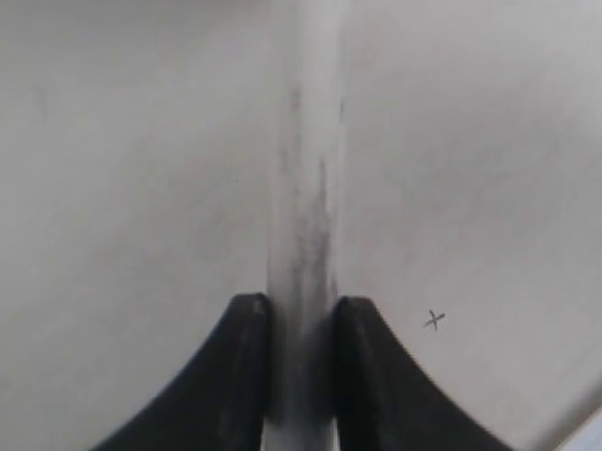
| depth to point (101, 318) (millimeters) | 230 |
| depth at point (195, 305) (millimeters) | 235 |
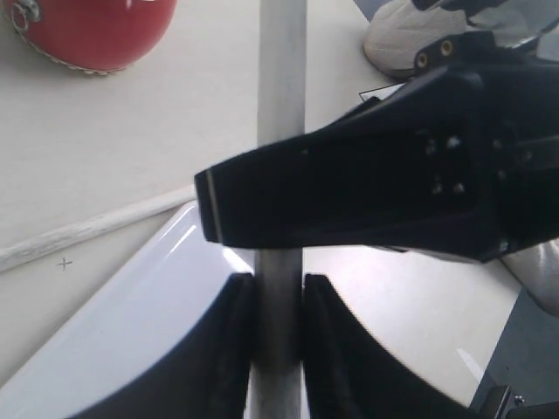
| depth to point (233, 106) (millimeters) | 476 |
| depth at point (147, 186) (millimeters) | 358 |
